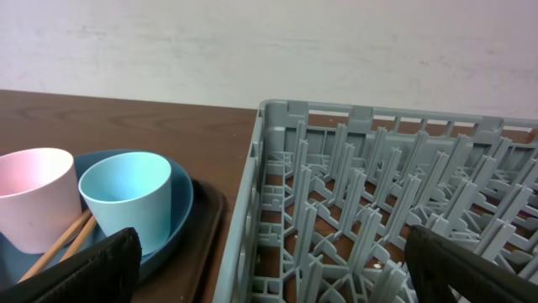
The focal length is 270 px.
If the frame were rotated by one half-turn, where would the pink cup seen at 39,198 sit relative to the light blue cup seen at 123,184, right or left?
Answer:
right
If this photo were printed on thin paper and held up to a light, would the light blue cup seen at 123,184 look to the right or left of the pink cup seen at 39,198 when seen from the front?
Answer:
right
